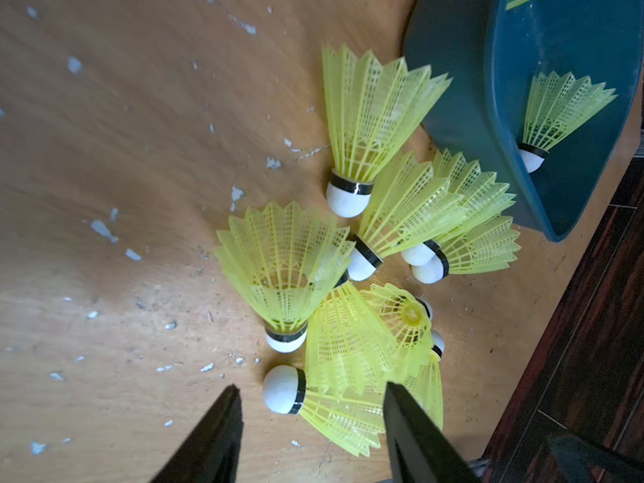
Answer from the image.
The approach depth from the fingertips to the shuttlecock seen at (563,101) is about 20 cm.
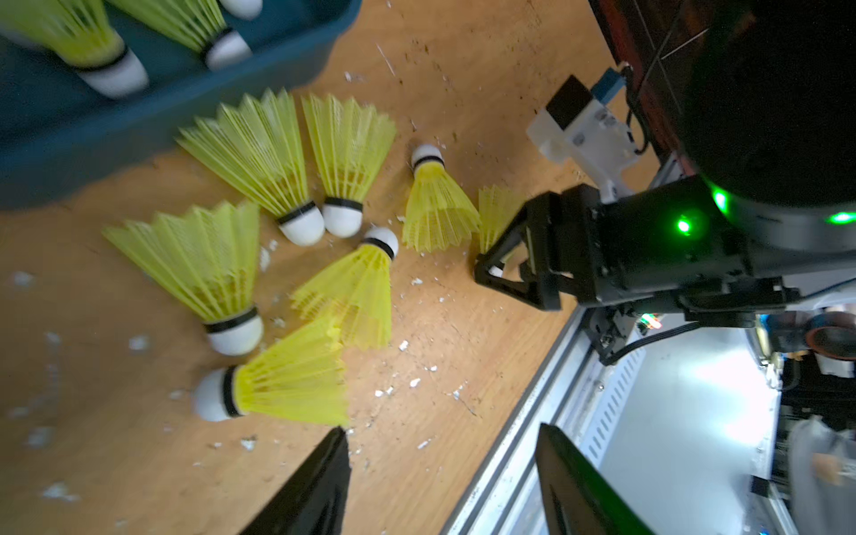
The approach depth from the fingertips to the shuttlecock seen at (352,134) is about 14 cm.
